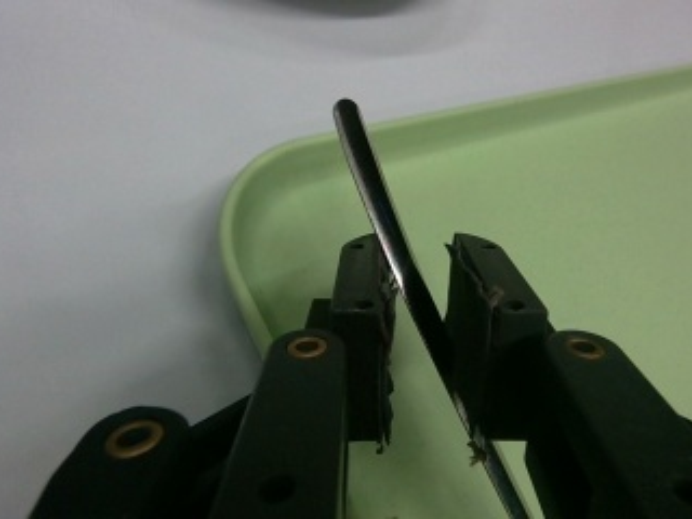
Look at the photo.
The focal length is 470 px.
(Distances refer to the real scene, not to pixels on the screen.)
how far between the spot at pixel 420,33 and the spot at pixel 308,301 I'd say 146 mm.
dist the spot at pixel 446,466 to the spot at pixel 247,57? 146 mm or so.
The spot at pixel 247,57: more than 70 mm from the lens or not? yep
Give the 3D distance separating the spoon handle located at 392,232 and the spot at pixel 18,353. It's about 83 mm.
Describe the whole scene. A black two-fingered gripper reaches in from the bottom of the picture, with a thin, shiny metal rod or utensil handle between its jaws. Below it is a light green tray with a raised rim and a rounded corner, resting on a pale surface. Part of a dark, blurry shape shows at the top edge.
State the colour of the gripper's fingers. Black
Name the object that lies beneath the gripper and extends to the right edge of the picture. A tray
